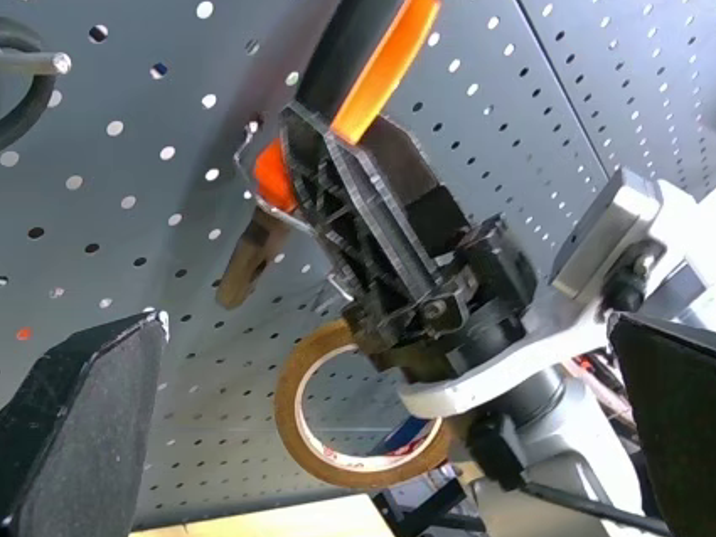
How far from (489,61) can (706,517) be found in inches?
11.17

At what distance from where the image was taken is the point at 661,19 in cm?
41.6

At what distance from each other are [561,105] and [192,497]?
357mm

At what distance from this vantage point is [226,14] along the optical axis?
0.720 ft

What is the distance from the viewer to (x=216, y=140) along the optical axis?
10.00 inches

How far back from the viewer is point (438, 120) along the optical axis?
34.0cm

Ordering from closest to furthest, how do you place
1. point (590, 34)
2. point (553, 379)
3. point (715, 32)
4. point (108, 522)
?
point (108, 522) → point (553, 379) → point (590, 34) → point (715, 32)

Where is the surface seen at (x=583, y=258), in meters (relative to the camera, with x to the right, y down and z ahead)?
(0.072, -0.003, 0.215)

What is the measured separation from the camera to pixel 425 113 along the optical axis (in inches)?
12.93

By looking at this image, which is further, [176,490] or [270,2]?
[176,490]

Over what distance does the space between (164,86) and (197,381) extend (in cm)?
19.1

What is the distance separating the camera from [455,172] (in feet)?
1.27

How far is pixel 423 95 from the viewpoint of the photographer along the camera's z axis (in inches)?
12.49

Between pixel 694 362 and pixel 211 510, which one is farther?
pixel 211 510

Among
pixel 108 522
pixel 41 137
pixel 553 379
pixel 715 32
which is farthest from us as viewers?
pixel 715 32

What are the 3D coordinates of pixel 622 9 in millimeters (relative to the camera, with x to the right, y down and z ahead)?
(147, -144, 379)

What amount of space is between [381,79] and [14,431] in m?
0.19

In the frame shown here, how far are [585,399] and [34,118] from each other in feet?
0.73

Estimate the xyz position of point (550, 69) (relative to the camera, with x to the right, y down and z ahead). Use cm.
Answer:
(10.5, -10.9, 37.4)

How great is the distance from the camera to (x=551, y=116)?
1.353 ft

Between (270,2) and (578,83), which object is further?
(578,83)

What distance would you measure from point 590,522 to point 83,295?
0.21 meters

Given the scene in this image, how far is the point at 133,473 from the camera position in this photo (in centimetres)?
9.0
